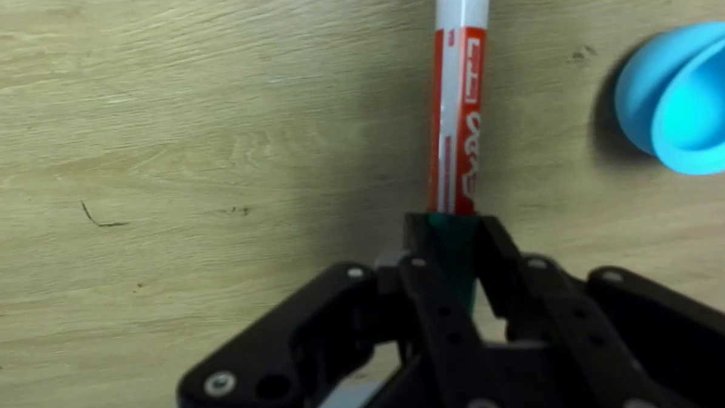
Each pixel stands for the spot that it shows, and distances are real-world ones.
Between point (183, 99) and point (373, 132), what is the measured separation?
5.83 inches

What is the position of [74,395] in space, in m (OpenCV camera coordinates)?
(-0.312, 0.207, 0.483)

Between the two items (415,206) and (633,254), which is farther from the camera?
(633,254)

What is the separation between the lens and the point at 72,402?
0.489 m

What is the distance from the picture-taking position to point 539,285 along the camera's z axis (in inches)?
4.57

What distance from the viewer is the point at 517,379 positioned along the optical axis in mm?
87

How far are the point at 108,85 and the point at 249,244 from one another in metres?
0.168

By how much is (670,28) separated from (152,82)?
395mm

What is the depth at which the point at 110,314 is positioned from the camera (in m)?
0.432

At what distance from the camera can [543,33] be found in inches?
13.25

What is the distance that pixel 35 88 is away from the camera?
0.326m

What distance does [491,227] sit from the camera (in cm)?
15.4

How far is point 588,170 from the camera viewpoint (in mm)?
400

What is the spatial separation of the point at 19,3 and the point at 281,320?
330 mm

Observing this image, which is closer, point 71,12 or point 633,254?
point 71,12

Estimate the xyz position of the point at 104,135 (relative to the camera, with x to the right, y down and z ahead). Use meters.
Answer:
(-0.201, -0.053, 0.348)

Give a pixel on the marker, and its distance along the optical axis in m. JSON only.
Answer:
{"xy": [460, 117], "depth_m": 0.157}

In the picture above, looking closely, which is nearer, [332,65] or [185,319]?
[332,65]
